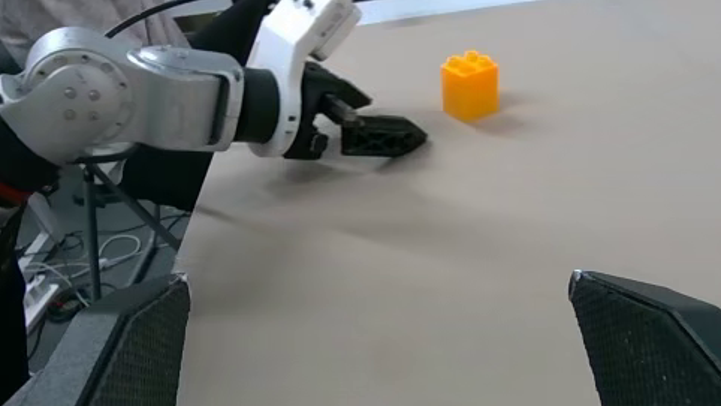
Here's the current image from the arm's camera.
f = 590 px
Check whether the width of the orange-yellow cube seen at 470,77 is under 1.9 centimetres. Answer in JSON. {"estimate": false}
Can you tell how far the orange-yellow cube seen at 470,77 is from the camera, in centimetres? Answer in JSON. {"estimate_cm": 47.5}
